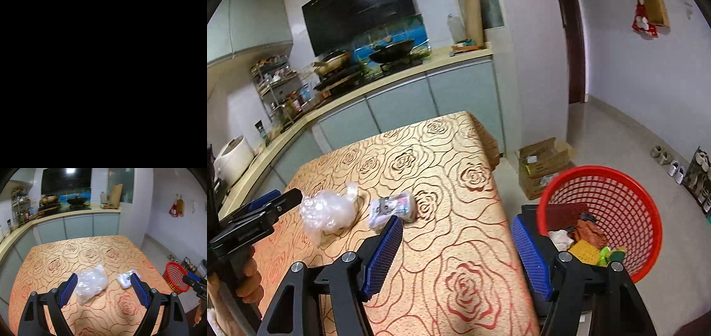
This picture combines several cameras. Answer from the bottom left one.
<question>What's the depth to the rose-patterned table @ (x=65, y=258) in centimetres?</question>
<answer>32.0 cm</answer>
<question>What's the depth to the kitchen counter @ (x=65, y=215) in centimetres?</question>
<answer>77.1 cm</answer>
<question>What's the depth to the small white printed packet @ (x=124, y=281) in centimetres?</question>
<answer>22.0 cm</answer>
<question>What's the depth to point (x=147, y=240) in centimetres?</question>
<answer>202.1 cm</answer>
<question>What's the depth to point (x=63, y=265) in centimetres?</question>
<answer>28.8 cm</answer>
